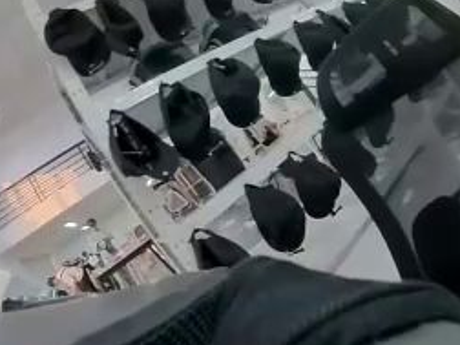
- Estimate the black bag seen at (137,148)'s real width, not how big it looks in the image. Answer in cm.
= 21.3
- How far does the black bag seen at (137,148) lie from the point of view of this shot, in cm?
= 75.4
